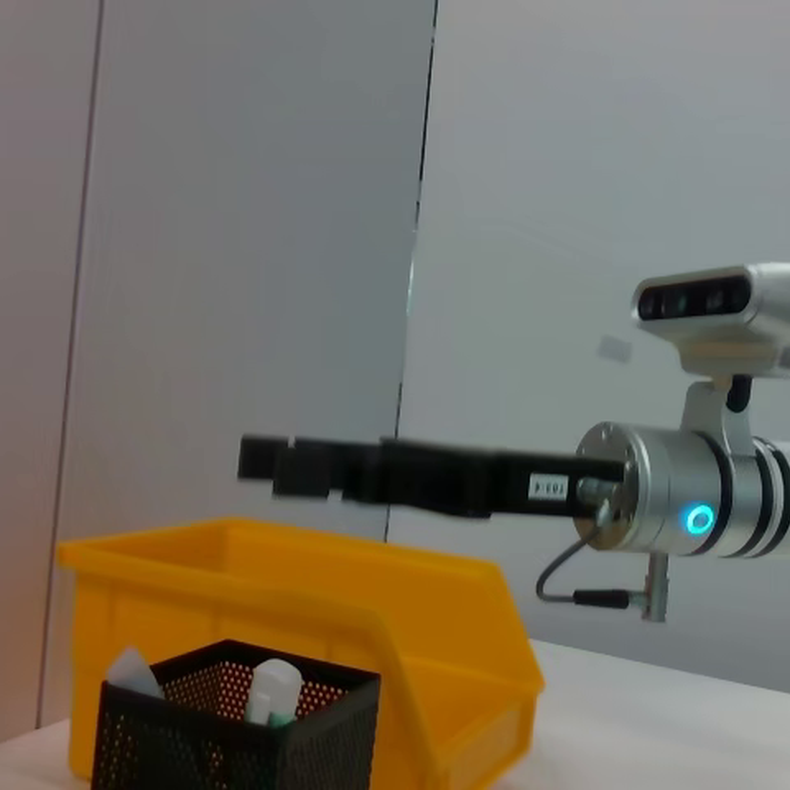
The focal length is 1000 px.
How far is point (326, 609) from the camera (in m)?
0.444
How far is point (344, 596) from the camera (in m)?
0.586
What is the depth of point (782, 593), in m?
0.914
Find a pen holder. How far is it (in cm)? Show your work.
Location: (190, 739)
Edges: (99, 715), (376, 715)
Size in the image = 376 - 99 = 277 px
Real size ≈ 9.5 cm
Depth = focal length * real size / size in the image = 1000 * 9.5 / 277 = 34.3 cm
